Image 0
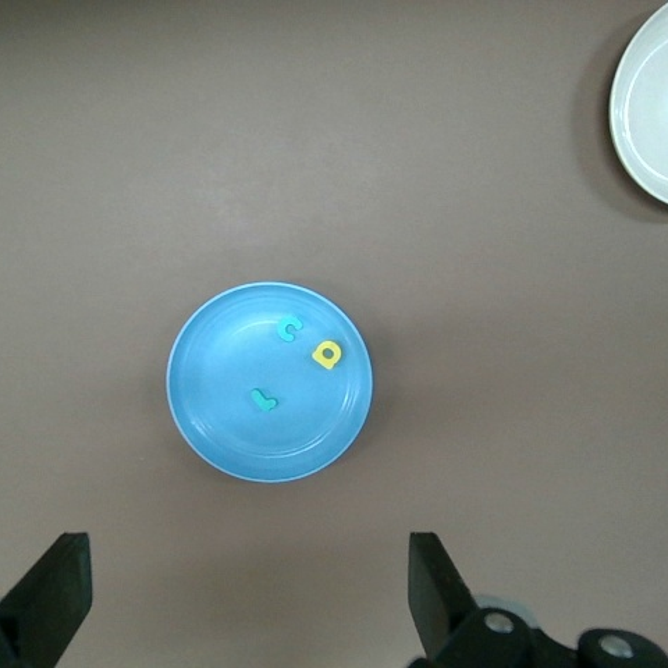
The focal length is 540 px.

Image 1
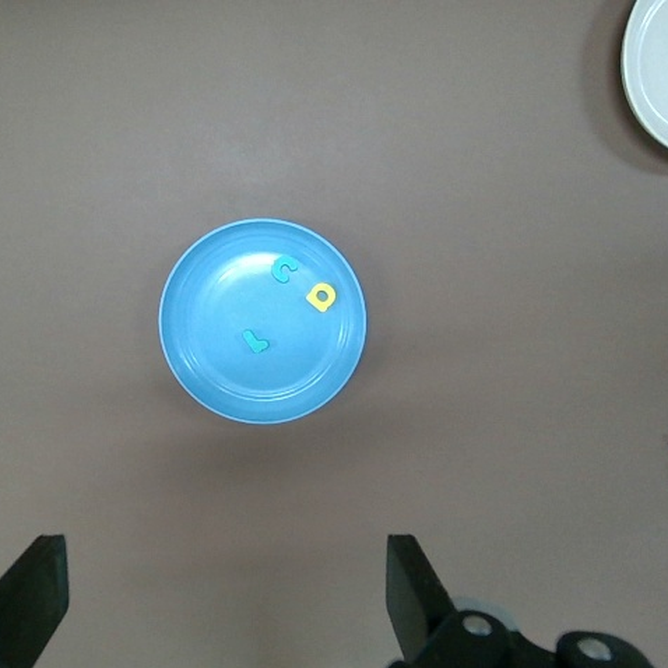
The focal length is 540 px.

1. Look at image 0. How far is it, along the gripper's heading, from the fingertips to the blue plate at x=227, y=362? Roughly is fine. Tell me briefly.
371 mm more.
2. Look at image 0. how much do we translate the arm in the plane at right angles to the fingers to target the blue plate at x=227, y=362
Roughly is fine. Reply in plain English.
48 mm to the left and 8 mm up, then it's aligned.
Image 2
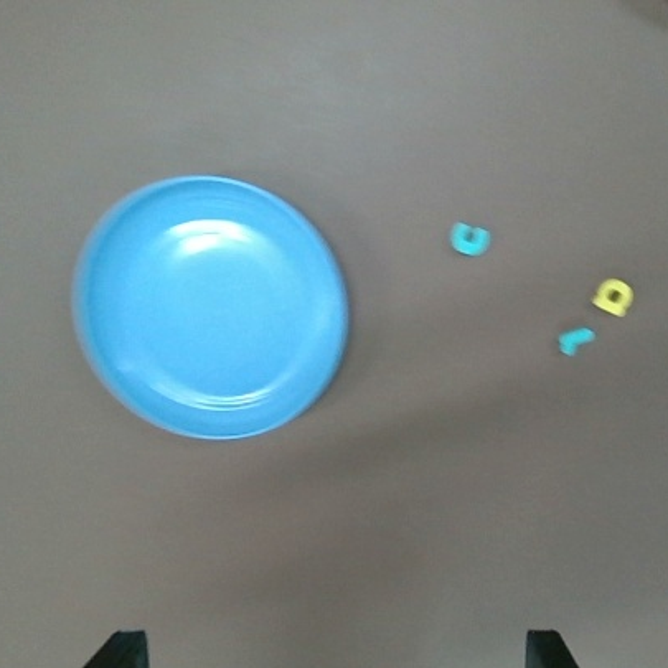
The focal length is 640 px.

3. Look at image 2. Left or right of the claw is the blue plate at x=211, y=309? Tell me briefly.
Left, that's it.
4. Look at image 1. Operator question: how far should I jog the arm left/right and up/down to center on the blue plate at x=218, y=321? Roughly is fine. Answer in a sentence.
Shift it 34 mm to the left and 49 mm up.
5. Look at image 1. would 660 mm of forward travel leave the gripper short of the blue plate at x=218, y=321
No
